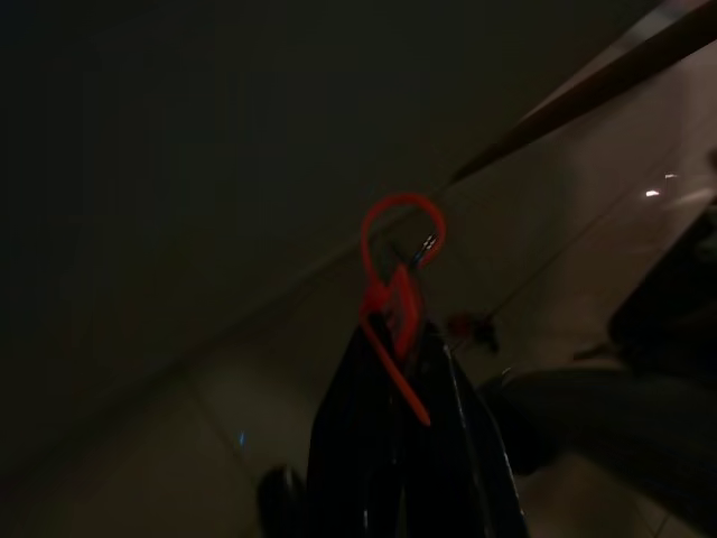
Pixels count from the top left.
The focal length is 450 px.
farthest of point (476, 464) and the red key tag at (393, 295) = the red key tag at (393, 295)
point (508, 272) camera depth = 89 cm
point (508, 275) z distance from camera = 89 cm
